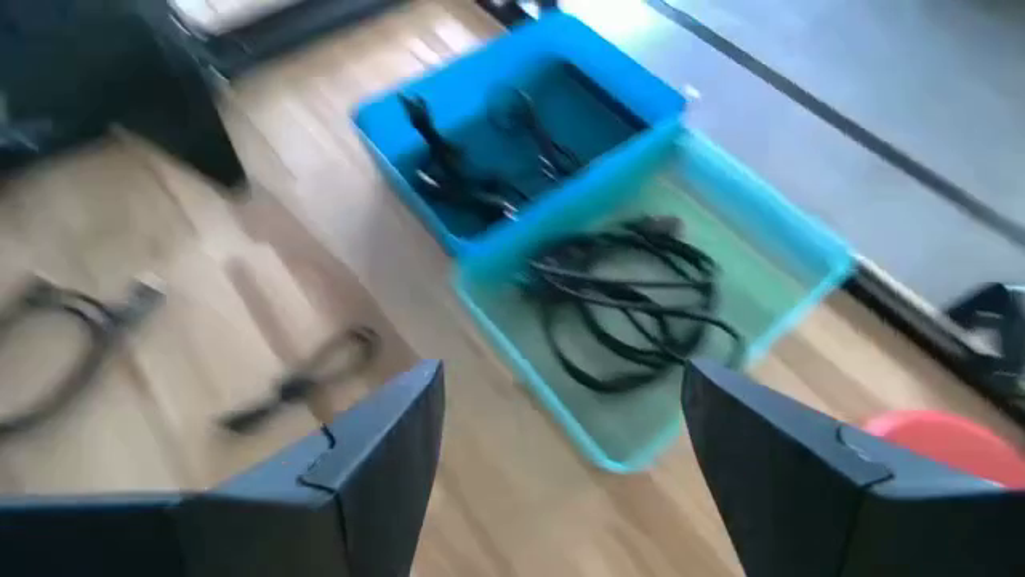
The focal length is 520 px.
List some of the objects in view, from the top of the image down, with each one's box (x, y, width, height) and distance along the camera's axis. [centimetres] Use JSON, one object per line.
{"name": "blue plastic bin", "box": [354, 13, 330, 240], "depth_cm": 52.1}
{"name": "black cable", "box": [399, 88, 184, 136], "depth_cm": 49.5}
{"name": "blue plastic bin", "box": [453, 131, 401, 342], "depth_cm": 45.3}
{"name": "black cable", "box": [524, 216, 221, 177], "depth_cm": 42.1}
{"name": "black cable", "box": [0, 279, 163, 160], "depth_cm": 42.8}
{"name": "black cable", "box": [219, 327, 161, 106], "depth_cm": 41.2}
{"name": "red round object", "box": [865, 410, 160, 79], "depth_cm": 36.2}

